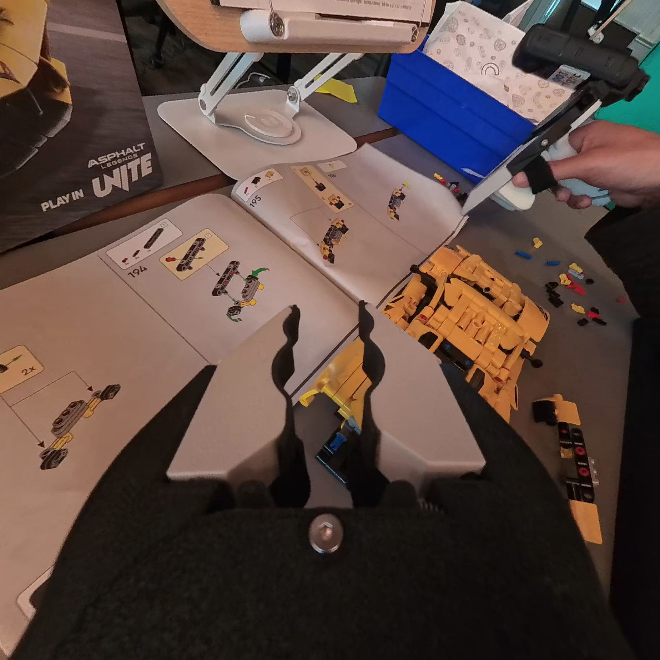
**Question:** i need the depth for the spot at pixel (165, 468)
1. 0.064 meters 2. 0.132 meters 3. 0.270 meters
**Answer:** 1

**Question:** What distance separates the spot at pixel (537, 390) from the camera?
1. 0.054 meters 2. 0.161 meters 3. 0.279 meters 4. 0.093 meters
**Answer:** 3

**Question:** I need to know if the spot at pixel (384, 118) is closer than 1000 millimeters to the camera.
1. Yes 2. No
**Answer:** 1

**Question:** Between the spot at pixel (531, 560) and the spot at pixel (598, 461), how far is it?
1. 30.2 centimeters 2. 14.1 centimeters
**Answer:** 1

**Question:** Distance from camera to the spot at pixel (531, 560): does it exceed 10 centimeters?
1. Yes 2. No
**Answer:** 2

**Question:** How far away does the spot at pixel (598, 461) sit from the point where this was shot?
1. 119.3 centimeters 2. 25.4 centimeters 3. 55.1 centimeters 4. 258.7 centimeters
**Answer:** 2

